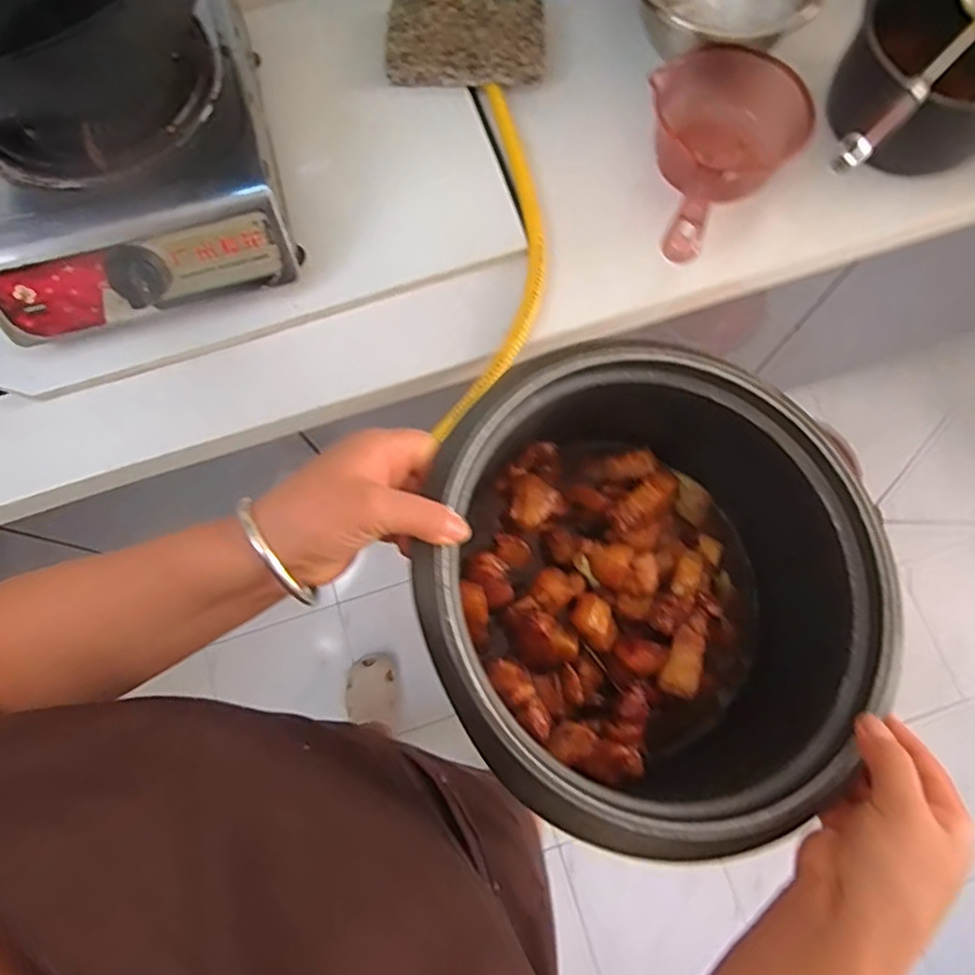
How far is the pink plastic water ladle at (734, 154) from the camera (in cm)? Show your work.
Endpoints: (693, 50), (693, 259)
True size ≈ 21.5 cm
Apparent size = 259 − 50 = 209 px
Focal length ≈ 640 px
Distance = focal length × true size / apparent size = 640 × 21.5 / 209 = 65.8 cm
